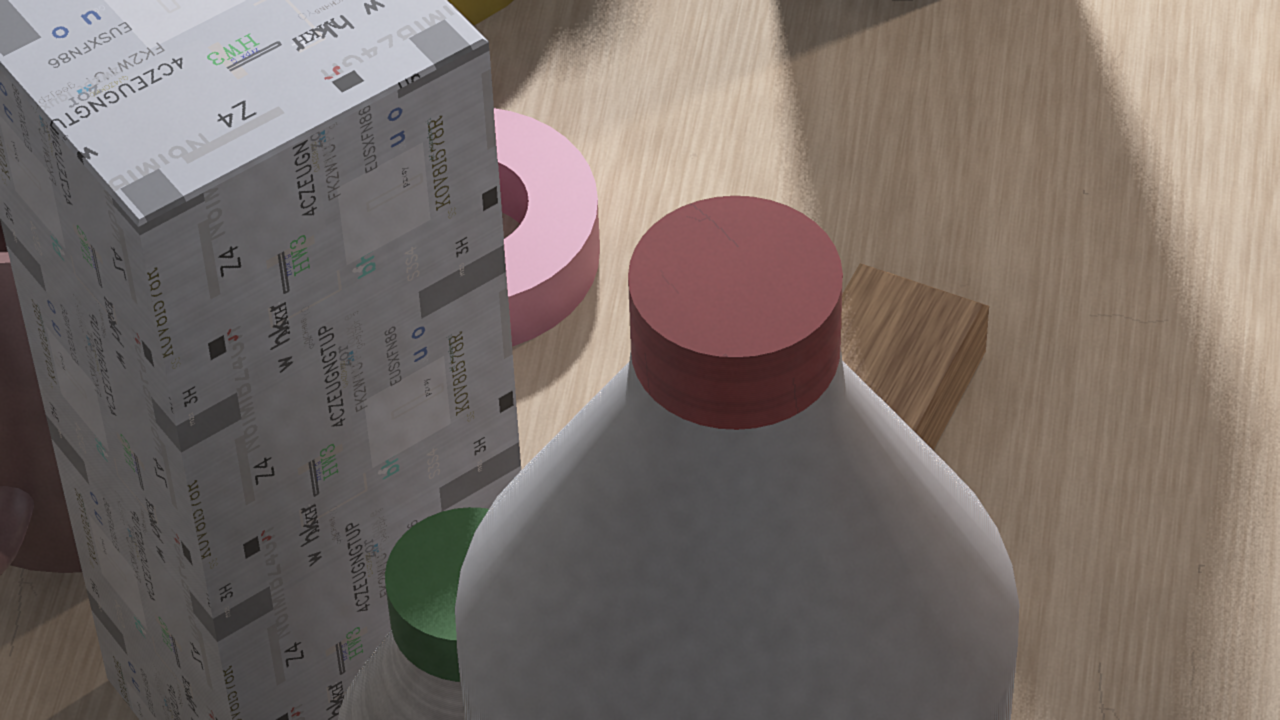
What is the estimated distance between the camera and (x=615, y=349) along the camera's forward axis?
91.1 centimetres

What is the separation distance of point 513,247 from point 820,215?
8.4 cm

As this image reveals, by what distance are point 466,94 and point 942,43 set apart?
1.038 ft

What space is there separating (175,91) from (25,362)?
0.158 metres

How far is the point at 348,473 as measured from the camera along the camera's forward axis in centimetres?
73.7

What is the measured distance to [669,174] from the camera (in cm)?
94.9

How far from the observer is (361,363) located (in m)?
0.716

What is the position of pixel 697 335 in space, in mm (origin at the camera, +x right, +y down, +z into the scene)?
(8, -3, 506)

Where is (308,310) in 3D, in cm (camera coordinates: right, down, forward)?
(-6.3, -0.9, 69.5)

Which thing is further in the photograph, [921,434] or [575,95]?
[575,95]

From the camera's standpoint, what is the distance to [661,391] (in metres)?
0.516

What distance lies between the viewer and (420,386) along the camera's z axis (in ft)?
2.406

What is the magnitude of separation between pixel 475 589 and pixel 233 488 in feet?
0.519

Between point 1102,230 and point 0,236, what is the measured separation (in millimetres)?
276

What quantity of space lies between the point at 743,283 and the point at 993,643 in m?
0.083

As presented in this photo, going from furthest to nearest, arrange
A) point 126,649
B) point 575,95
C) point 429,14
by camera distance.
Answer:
point 575,95 → point 126,649 → point 429,14

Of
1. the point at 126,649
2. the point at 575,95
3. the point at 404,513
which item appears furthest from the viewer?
the point at 575,95

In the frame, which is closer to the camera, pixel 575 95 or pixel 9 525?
pixel 9 525

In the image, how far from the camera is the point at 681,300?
510 millimetres

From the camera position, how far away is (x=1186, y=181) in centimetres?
94.3

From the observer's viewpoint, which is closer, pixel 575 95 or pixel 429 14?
pixel 429 14

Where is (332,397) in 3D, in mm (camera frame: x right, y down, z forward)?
(-60, 7, 718)

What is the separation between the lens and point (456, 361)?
28.96 inches
